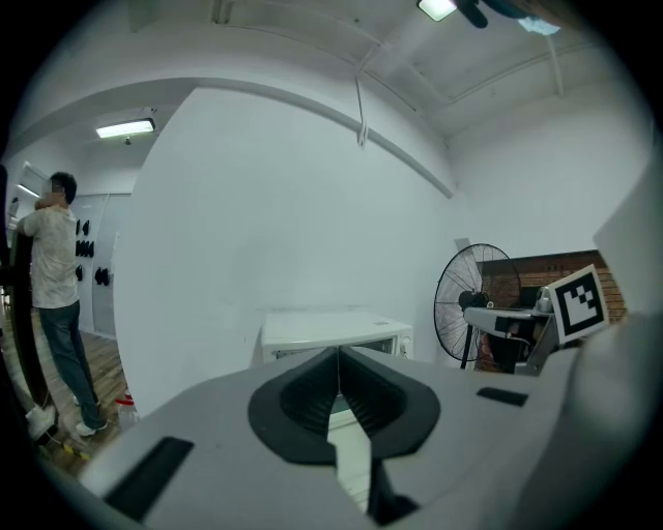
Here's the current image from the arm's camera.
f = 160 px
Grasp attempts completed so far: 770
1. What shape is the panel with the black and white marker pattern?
Square
2. Report the point-to-point distance between the spot at (334, 333) and the spot at (227, 334). Use cm.
39.5 cm
3. From the camera, how far is the spot at (329, 211), in cm?
69.2 cm
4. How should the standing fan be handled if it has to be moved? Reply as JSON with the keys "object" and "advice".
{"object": "standing fan", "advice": "Make sure it is switched off and the blades have stopped, then hold it by the pole or base rather than the wire cage."}
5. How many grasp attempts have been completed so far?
So far, 770 grasp attempts have been completed.
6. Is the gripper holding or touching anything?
No, the gripper doesn't appear to be holding or touching anything.
7. Of the spot at (334, 333) and the spot at (478, 282), which sits deeper in the scene?
the spot at (478, 282)
8. From the camera's point of view, which is nearer: the spot at (367, 165) or the spot at (227, 334)?
the spot at (227, 334)
